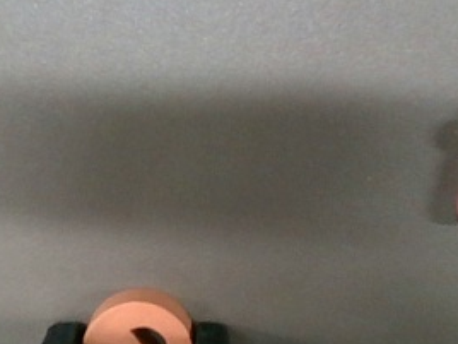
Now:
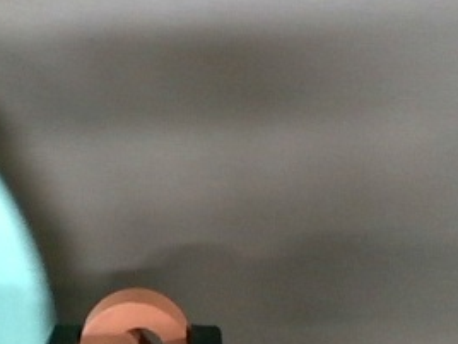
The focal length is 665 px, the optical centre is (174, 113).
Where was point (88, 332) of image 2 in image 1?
moved
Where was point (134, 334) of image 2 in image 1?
moved
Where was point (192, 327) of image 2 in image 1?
on the gripper
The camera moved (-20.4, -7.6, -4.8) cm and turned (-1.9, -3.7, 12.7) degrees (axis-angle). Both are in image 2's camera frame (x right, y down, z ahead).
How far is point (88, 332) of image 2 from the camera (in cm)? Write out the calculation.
Same point in image 1: it moved, so can't triangulate
Depth ≈ 14.2 cm
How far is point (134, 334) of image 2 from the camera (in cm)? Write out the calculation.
Same point in image 1: it moved, so can't triangulate
Depth ≈ 14.1 cm
